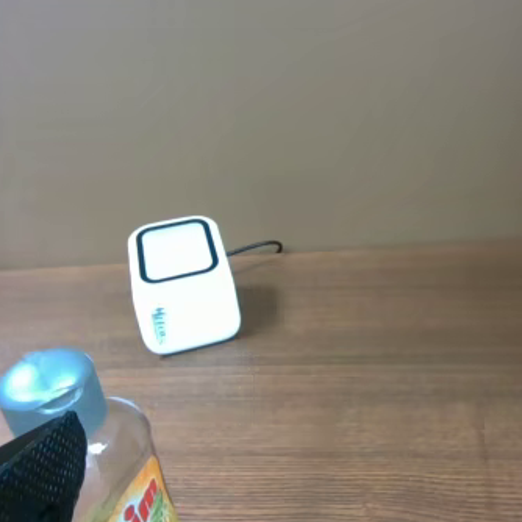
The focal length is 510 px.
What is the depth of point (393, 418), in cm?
36.4
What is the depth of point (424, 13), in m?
0.505
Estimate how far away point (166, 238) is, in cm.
49.9
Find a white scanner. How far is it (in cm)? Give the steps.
Location: (186, 307)
Opposite edges: (133, 294), (231, 274)
Size in the image = √((231 − 133)² + (294 − 274)²) = 100 px
Actual size ≈ 8.7 cm
Depth = focal length × actual size ÷ size in the image = 510 × 8.7 ÷ 100 = 44.4 cm
